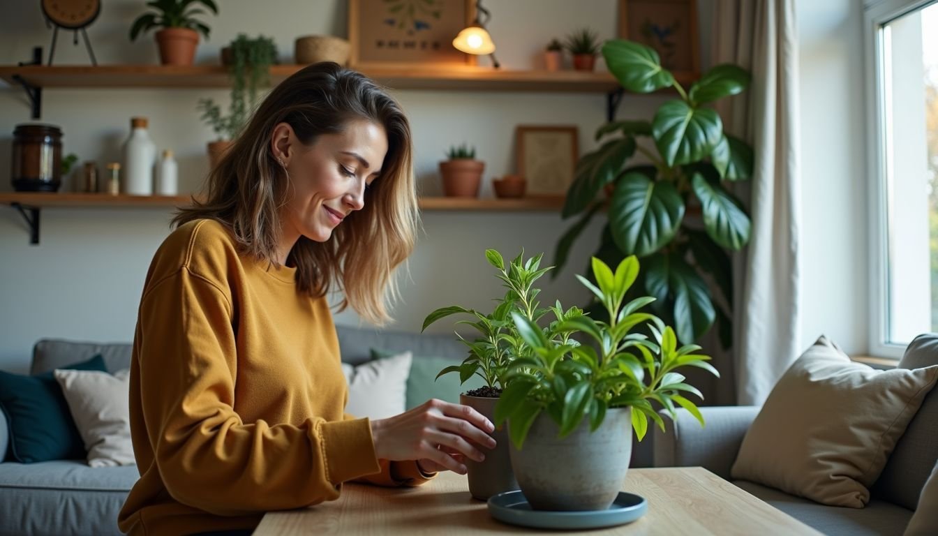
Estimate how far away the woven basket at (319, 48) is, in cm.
356.2
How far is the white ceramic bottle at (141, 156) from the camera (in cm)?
362.5
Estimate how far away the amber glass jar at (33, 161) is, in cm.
357.6
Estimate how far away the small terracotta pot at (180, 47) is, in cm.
358.8
